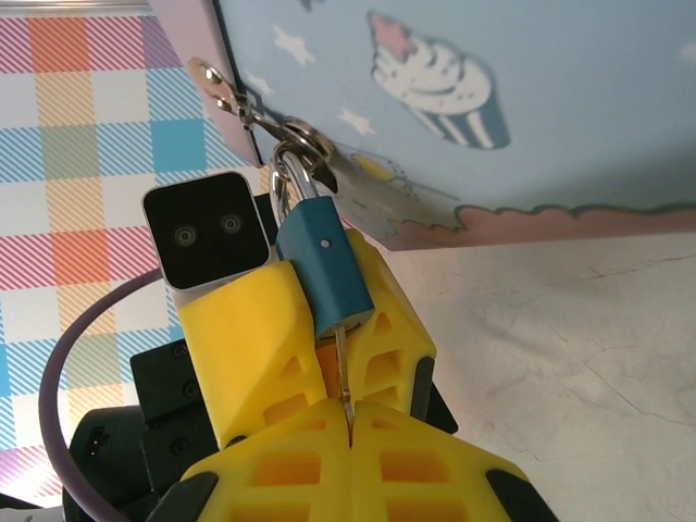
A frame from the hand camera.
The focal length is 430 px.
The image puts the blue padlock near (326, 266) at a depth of 9 centimetres.
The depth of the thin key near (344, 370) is 9 centimetres.
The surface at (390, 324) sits 10 centimetres from the camera.
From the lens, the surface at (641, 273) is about 15 centimetres away.
